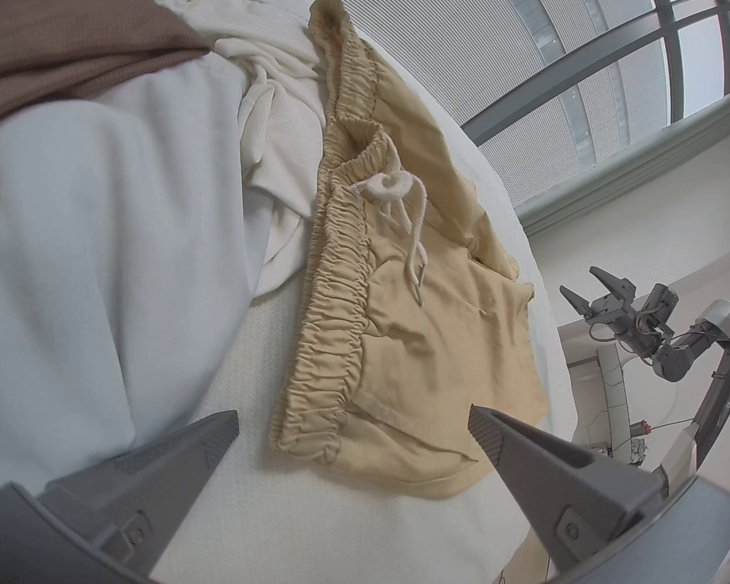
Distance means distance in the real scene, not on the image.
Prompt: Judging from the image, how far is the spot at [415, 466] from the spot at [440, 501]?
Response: Approximately 6 centimeters.

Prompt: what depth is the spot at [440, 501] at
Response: 14 centimeters, roughly.

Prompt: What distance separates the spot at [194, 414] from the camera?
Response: Roughly 7 centimeters.

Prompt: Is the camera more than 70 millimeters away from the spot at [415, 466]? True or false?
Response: True.

